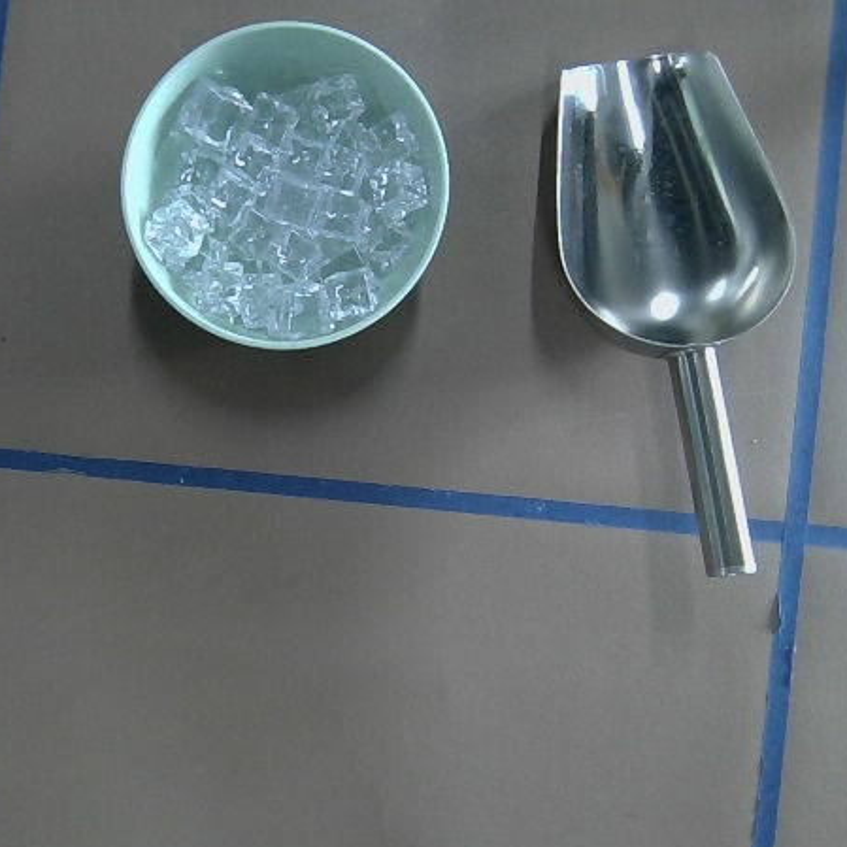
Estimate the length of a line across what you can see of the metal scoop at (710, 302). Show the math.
Real size ≈ 7.8 cm
Opposite edges: (616, 336), (792, 274)
Size in pixels = √((792 - 616)² + (336 - 274)²) = 187 px
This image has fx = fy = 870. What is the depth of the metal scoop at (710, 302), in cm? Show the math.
Distance = focal length · real size / size in pixels = 870 · 7.8 / 187 = 36.3 cm
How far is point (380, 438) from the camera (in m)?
0.414
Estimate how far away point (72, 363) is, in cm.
42.0
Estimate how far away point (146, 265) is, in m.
0.361
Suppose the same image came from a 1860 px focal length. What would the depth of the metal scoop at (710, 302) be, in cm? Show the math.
Distance = focal length · real size / size in pixels = 1860 · 7.8 / 187 = 77.6 cm
